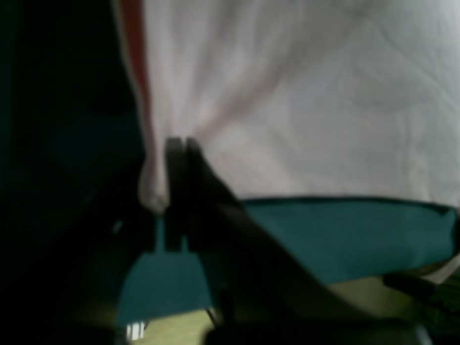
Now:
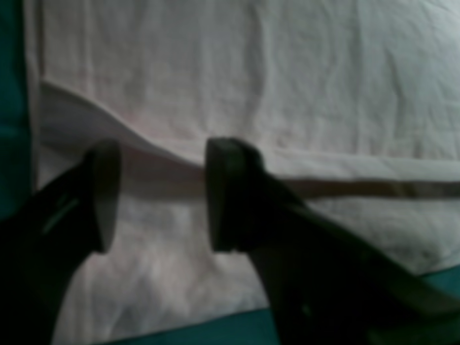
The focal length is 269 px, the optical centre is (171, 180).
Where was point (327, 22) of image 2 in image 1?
out of view
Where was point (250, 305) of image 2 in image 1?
[283, 190]
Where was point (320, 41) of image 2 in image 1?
out of view
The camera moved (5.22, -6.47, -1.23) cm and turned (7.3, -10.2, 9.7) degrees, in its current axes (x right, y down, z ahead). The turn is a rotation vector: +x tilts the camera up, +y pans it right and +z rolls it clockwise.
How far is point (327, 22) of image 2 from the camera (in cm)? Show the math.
Same point in image 1: out of view, so can't triangulate
Estimated depth ≈ 22.1 cm
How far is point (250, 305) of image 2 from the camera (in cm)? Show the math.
Same point in image 1: (283, 190)
Lens distortion: small
Without the rotation = (283, 190) rotated by (-7.3, 10.2, -9.7) degrees = (349, 202)
Disparity in y = 202 - 305 = -103 px
Pixels from centre = 202 - 180 = 22 px
Depth = (focal length · move down - pixels from centre · move ahead) / disparity = (269 · (-6.47) - 22 · (-1.23)) / (-103) = (-1740.43 - (-27.06)) / (-103) = -1713.37 / (-103) = 16.6 cm
